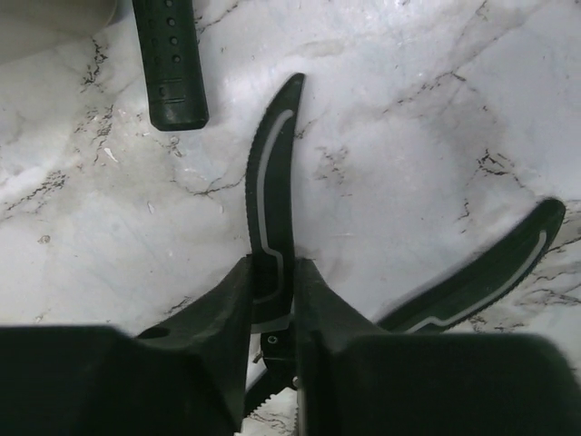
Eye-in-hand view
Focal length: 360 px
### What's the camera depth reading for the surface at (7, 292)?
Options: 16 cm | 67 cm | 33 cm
16 cm

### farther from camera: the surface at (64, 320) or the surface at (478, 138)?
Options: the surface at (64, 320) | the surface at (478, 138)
the surface at (64, 320)

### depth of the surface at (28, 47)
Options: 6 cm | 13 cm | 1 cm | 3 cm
13 cm

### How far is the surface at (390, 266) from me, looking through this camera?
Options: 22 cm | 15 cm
15 cm

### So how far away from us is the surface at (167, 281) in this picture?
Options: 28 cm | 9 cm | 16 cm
16 cm

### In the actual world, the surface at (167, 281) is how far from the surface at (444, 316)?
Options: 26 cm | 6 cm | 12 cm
12 cm

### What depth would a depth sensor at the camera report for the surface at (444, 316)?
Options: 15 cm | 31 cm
15 cm

